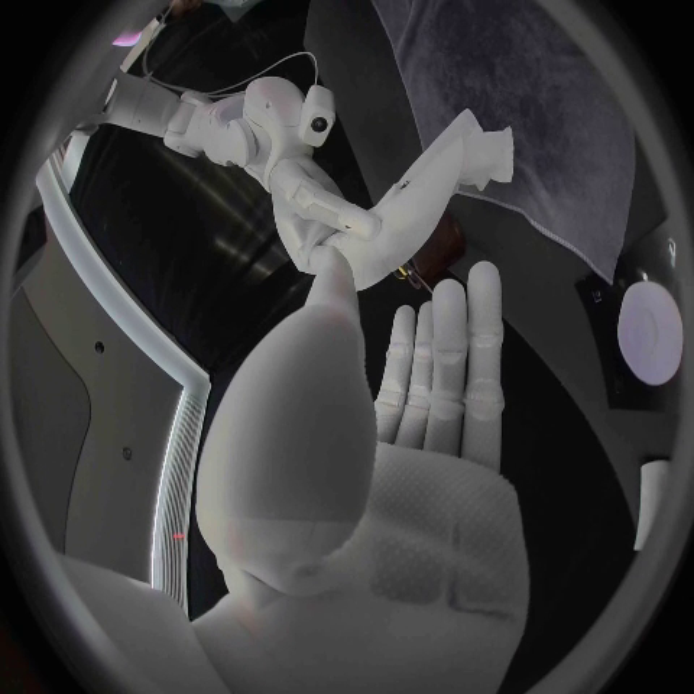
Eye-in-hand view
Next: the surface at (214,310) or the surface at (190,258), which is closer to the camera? The surface at (190,258).
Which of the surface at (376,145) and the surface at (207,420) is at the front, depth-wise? The surface at (376,145).
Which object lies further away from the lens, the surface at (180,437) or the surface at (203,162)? The surface at (180,437).
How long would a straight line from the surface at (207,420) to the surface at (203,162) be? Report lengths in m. 1.24 meters.
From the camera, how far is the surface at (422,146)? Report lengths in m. 0.26 meters.
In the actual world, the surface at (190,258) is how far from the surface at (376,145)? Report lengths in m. 1.11 meters.
